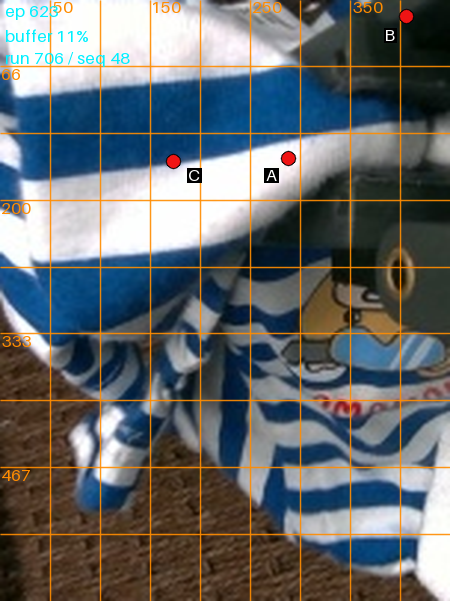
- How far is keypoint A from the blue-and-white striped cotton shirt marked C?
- 15 mm
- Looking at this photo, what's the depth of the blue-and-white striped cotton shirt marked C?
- 82 mm
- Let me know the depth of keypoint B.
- 67 mm
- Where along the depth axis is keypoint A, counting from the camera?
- 82 mm
